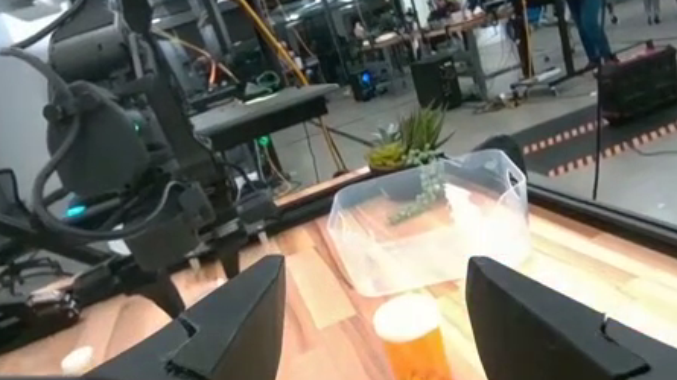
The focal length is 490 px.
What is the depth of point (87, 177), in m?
0.337
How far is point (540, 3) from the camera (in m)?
4.140
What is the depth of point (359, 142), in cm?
428.4
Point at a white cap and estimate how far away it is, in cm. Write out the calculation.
Pixel: (408, 316)
Endpoints: (374, 328), (437, 307)
Size in the image = √((437 - 374)² + (328 - 307)²) = 66 px
Physical size ≈ 4.8 cm
Distance = focal length × physical size / size in the image = 490 × 4.8 / 66 = 35.6 cm
